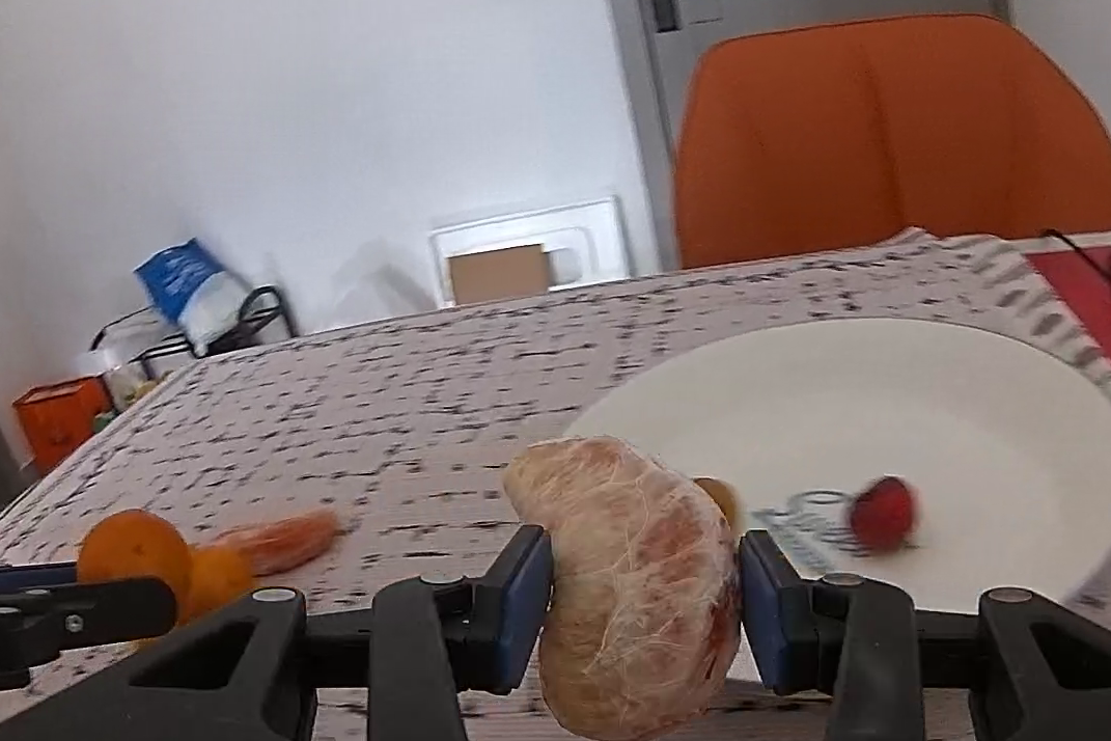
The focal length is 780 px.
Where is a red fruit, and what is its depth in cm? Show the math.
Location: (883, 514)
Opposite edges: (858, 543), (911, 490)
Size in pixels = √((911 - 858)² + (543 - 490)²) = 75 px
Real size ≈ 2.4 cm
Distance = focal length · real size / size in pixels = 780 · 2.4 / 75 = 25.0 cm
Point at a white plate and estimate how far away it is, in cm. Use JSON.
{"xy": [1021, 462], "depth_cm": 25.1}
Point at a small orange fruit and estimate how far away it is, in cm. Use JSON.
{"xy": [121, 546], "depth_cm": 19.9}
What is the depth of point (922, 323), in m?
0.32
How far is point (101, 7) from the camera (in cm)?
158.7
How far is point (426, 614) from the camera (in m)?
0.09
